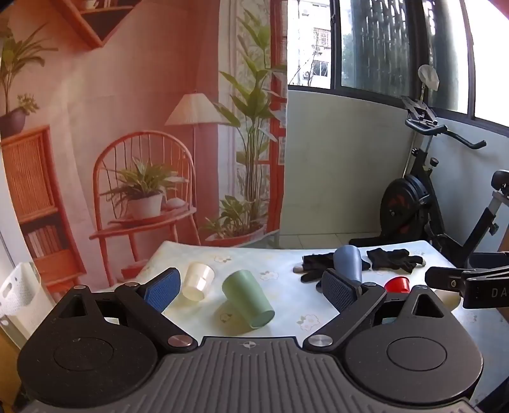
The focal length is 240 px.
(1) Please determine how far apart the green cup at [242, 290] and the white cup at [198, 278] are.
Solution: About 9.9 cm.
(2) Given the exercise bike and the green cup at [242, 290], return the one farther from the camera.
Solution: The exercise bike.
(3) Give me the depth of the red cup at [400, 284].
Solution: About 41.6 cm.
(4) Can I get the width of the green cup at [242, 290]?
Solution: About 5.9 cm.
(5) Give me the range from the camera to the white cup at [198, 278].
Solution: About 45.9 cm.
